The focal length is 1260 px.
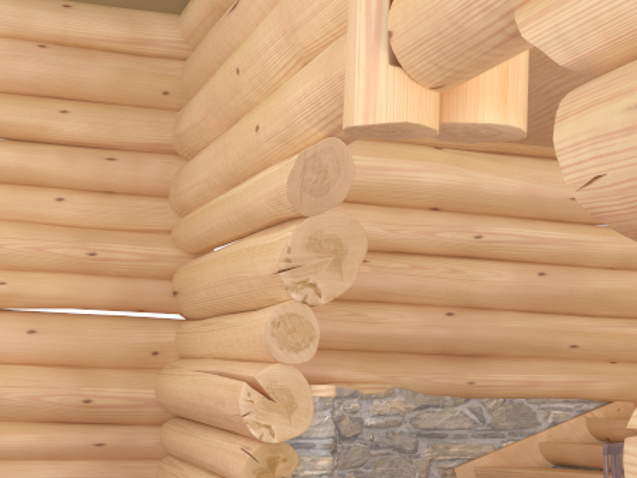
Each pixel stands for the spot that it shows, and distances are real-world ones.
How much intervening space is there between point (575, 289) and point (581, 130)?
600cm

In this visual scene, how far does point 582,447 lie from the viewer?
8.76 meters

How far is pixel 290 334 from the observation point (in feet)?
23.3

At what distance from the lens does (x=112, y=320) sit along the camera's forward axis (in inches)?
399

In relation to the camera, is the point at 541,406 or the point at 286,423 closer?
the point at 286,423

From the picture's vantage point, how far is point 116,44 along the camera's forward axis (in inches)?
402

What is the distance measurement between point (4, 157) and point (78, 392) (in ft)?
6.11

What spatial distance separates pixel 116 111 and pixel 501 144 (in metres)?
3.10

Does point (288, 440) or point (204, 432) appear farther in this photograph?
point (204, 432)

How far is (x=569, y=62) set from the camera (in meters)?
3.66

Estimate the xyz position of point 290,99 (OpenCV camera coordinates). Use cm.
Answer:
(-13, -70, 652)

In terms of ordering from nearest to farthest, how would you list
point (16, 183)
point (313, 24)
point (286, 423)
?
point (313, 24)
point (286, 423)
point (16, 183)

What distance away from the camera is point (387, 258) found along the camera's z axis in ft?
28.8

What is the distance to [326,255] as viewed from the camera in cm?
696

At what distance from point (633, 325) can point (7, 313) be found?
15.8 feet

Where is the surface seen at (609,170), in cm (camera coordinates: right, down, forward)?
(73, -17, 311)

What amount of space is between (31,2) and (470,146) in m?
3.60

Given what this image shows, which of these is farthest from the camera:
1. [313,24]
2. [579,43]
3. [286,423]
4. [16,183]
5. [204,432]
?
[16,183]

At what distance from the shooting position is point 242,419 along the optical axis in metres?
7.11

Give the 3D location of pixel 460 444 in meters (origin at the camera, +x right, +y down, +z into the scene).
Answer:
(1.02, 1.47, 8.88)

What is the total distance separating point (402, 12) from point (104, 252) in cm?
558

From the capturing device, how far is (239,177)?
317 inches

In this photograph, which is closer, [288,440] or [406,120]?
[406,120]
